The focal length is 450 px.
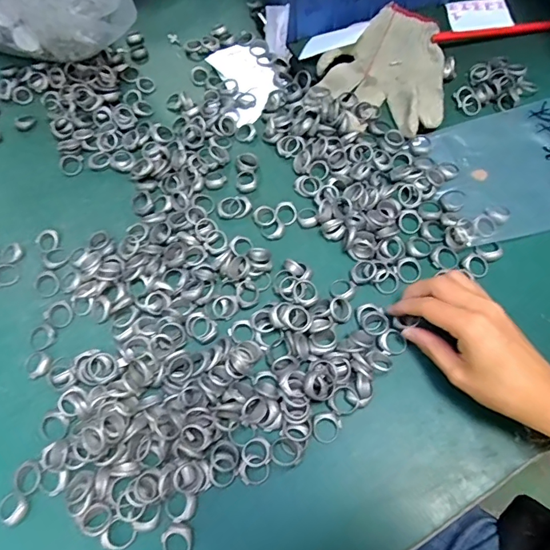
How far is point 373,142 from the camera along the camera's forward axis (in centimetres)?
47.5

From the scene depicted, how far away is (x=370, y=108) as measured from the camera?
0.49m

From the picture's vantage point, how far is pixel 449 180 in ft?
1.46

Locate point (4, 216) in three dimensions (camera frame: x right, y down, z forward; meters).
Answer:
(-0.280, -0.061, 0.471)

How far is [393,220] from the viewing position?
0.42m

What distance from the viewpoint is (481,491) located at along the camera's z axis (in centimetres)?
32.4

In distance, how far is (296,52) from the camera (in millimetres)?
557

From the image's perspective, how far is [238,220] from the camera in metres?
0.45

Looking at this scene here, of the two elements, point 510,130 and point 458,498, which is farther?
point 510,130

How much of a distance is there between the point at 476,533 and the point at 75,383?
40.9 centimetres

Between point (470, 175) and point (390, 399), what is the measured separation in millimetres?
242

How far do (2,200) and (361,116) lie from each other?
1.295ft

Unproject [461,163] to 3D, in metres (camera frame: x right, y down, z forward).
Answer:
(0.191, -0.115, 0.462)

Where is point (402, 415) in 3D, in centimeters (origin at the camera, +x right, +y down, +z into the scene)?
(10.0, 11.1, 35.5)

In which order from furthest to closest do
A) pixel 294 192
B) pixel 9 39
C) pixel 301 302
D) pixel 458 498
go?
pixel 9 39 → pixel 294 192 → pixel 301 302 → pixel 458 498

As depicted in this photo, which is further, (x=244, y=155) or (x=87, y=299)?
(x=244, y=155)

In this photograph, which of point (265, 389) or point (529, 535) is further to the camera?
point (529, 535)

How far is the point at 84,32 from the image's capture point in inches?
20.47

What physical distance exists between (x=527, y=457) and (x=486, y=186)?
247 mm

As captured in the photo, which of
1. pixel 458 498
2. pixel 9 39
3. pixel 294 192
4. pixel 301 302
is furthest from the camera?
pixel 9 39

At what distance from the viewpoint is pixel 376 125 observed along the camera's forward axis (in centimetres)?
48.5

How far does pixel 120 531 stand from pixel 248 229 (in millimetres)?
271

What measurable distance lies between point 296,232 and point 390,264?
9.4 centimetres
